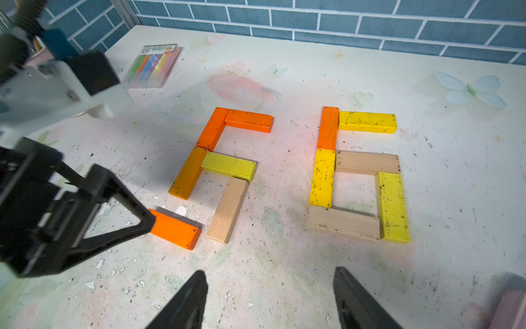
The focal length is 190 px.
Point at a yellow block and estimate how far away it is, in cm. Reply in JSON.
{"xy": [389, 189], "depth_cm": 25.9}
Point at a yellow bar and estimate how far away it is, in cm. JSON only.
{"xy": [326, 155], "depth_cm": 29.4}
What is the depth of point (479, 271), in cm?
21.6
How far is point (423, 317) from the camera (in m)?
0.20
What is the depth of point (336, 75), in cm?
39.8
